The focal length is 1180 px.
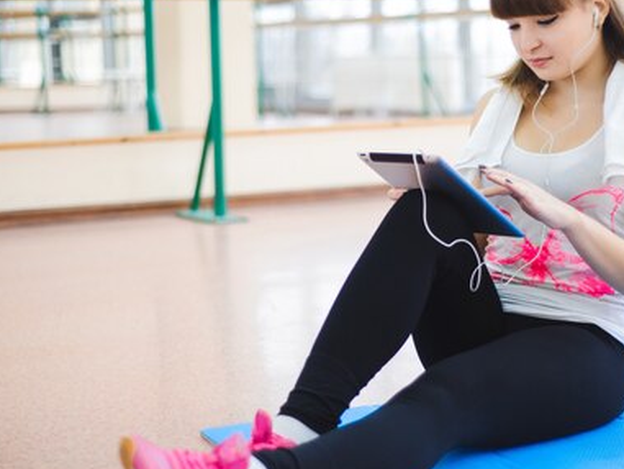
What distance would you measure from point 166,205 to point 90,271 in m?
1.18

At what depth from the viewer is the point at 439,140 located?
15.5ft

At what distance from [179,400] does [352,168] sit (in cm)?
281

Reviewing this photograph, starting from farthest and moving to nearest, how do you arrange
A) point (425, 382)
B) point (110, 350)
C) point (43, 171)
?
point (43, 171) > point (110, 350) > point (425, 382)

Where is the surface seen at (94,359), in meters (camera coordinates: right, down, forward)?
(-0.39, 0.23, 2.16)

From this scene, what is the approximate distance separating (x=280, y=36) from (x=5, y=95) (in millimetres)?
2341

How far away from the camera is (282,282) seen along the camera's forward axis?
9.40ft

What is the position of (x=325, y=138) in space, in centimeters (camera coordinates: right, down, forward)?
(5, -36, 451)

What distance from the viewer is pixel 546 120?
5.35 ft

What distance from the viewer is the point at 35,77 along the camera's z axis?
9.03 metres

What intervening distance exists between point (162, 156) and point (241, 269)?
4.12 ft

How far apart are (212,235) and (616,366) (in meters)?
2.27

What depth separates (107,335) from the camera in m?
2.37

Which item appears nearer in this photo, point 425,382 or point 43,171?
point 425,382

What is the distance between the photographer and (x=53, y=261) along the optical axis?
10.7 ft

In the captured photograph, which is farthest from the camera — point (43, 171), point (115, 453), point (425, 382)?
point (43, 171)

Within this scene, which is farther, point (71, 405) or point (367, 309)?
point (71, 405)

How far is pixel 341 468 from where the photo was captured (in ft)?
4.09

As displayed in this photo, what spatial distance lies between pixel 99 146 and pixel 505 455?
2.83 m

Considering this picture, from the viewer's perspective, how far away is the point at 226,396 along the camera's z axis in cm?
189

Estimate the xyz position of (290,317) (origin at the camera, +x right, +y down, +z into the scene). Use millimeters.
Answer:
(-44, 173, 2481)

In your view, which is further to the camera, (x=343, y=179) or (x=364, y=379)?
(x=343, y=179)

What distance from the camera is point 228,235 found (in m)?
3.67
